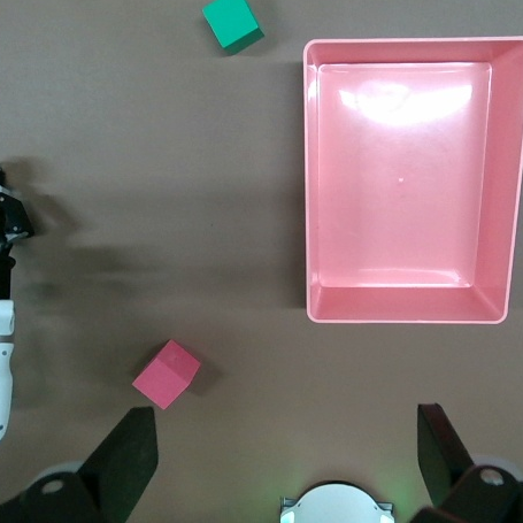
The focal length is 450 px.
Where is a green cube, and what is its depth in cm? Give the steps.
Location: (230, 17)
Opposite edges: (214, 31), (250, 11)
Size in the image = √((250 - 214)² + (31 - 11)²) = 41 px
Physical size ≈ 4.8 cm
Depth = focal length × physical size / size in the image = 450 × 4.8 / 41 = 52.7 cm
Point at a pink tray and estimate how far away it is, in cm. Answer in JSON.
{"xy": [417, 121], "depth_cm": 57.3}
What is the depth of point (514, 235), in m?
0.509
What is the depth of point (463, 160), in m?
0.583
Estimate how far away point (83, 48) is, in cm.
56.9
